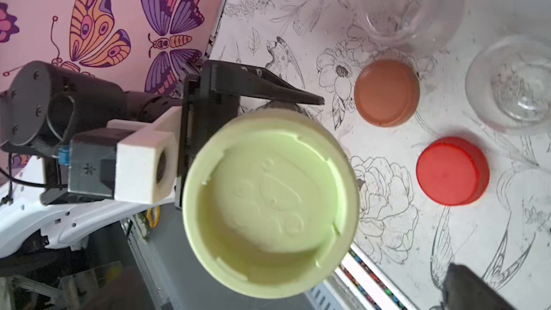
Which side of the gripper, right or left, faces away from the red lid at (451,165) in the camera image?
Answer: Left.
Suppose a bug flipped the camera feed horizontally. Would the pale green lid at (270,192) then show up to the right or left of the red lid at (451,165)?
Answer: Right.
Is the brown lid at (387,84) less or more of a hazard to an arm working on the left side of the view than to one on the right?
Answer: Less.
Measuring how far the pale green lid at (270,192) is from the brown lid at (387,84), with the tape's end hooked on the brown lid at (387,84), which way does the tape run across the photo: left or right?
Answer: Left.
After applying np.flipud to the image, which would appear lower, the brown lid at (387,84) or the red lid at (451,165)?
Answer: The brown lid.
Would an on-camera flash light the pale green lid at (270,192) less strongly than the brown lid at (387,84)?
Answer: No.
